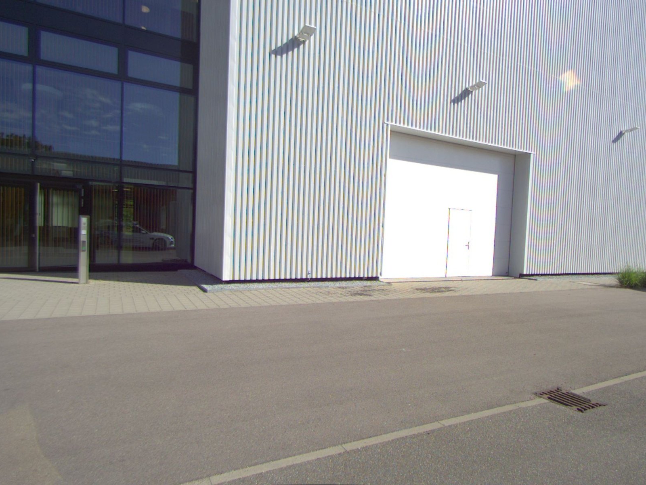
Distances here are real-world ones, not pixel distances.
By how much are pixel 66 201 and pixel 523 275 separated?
1503cm

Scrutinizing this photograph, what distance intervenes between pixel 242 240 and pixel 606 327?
7627mm

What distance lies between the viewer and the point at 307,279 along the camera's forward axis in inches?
411

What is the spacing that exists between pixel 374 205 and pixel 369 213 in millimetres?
294

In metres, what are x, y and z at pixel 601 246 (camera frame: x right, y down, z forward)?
(11.97, 0.17, 17.08)

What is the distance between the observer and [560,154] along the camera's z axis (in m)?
15.4

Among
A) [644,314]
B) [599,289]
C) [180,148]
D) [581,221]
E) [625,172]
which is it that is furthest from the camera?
[625,172]

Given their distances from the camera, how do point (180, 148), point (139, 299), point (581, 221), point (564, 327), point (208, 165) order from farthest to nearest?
point (581, 221) > point (180, 148) > point (208, 165) > point (139, 299) > point (564, 327)

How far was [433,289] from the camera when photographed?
33.5 ft

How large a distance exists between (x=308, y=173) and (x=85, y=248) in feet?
22.0

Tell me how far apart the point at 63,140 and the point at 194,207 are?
12.5 ft

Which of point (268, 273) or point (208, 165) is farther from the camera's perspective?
point (208, 165)

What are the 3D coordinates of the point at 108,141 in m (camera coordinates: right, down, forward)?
(-6.18, -2.79, 11.45)

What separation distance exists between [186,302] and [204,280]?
7.12ft

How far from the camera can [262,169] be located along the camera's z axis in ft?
31.8

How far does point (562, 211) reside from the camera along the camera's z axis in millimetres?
15629

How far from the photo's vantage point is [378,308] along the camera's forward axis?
7.70 meters

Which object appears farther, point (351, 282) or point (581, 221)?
point (581, 221)

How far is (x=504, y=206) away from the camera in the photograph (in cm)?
1498

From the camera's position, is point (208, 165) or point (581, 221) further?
point (581, 221)

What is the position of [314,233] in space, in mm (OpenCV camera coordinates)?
(-235, -217, 10479)

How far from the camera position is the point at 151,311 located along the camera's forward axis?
6.51 m

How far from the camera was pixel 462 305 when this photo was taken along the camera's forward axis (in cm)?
846
